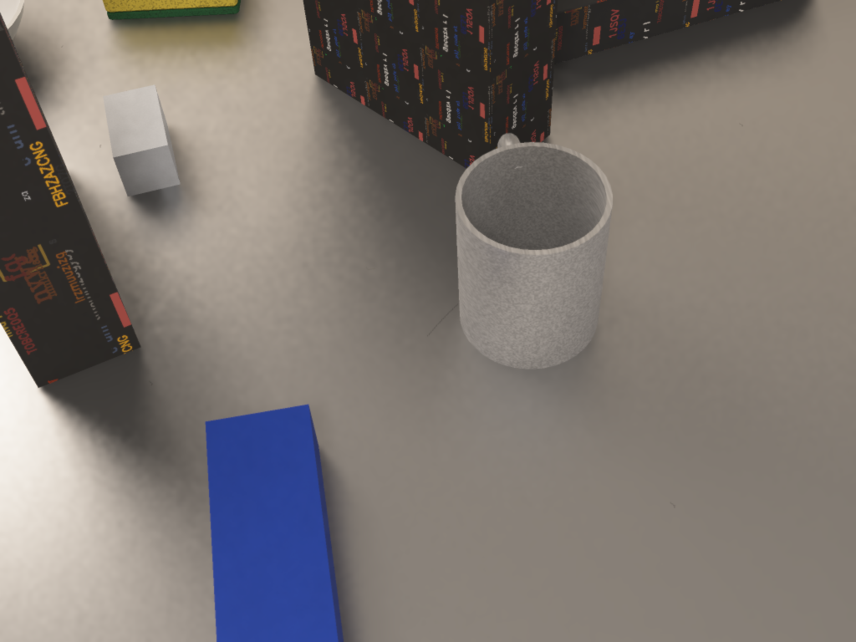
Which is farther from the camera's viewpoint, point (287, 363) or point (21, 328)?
point (287, 363)

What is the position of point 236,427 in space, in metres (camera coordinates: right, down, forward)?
(-0.092, 0.051, 0.517)

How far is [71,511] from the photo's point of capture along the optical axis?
1.761 feet

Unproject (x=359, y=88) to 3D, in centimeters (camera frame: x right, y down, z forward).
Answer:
(-4.5, -15.2, 70.4)

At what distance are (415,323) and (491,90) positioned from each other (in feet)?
0.453

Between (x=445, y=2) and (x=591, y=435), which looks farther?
(x=445, y=2)

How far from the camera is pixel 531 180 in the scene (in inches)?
22.40

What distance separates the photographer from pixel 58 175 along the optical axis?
0.491 m

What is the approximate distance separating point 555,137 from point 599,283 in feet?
0.542

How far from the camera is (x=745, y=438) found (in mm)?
544

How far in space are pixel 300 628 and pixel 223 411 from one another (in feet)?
0.497

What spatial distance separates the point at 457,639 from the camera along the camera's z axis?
487 millimetres

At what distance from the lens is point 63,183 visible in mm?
496

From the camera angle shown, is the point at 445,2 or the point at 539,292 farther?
the point at 445,2

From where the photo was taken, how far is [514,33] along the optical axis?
1.948 feet

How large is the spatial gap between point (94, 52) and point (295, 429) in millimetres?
387

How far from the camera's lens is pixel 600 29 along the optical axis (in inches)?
28.42
